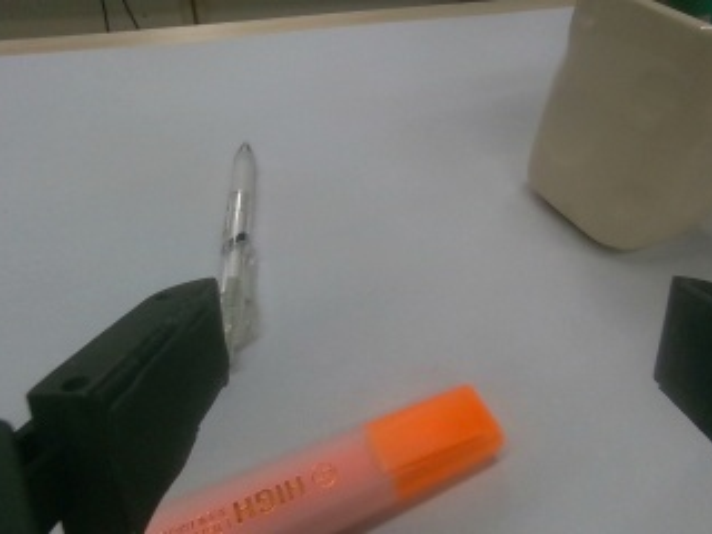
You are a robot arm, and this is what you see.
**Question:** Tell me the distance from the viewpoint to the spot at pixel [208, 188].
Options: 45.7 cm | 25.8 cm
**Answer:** 25.8 cm

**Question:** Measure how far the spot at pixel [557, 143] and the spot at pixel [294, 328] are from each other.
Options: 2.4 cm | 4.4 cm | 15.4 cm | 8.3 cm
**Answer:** 15.4 cm

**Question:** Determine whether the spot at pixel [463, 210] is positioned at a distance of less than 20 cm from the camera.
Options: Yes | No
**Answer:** No

